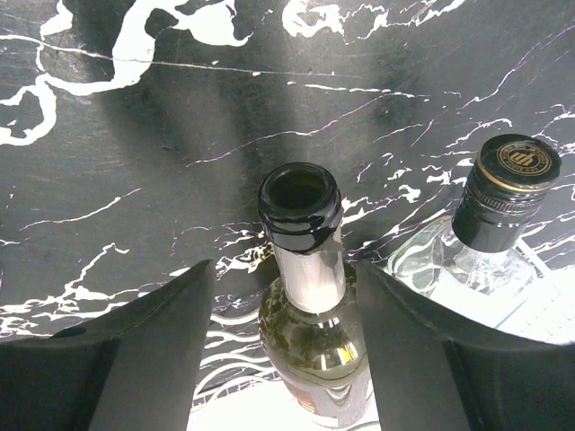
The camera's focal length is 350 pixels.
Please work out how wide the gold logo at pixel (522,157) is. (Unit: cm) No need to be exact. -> 2 cm
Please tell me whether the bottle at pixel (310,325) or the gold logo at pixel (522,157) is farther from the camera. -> the bottle
